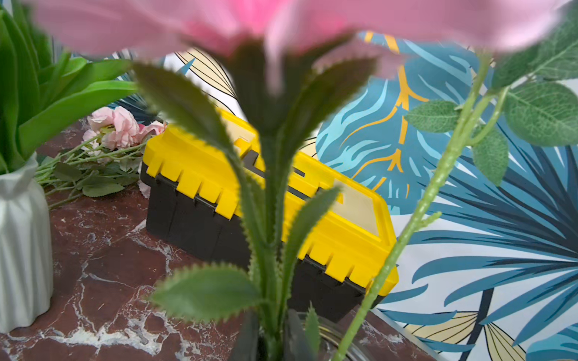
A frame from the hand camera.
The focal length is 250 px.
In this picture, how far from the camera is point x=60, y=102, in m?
The camera is 0.150 m from point x=60, y=102.
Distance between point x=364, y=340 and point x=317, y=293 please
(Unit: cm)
I'd say 15.5 cm.
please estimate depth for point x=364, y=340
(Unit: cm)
It's 43.1 cm away.
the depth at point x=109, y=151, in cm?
Somewhere near 40.7 cm.
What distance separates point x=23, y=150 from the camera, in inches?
Point x=23, y=150 sits about 6.3 in away.
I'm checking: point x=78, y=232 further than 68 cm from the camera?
No.
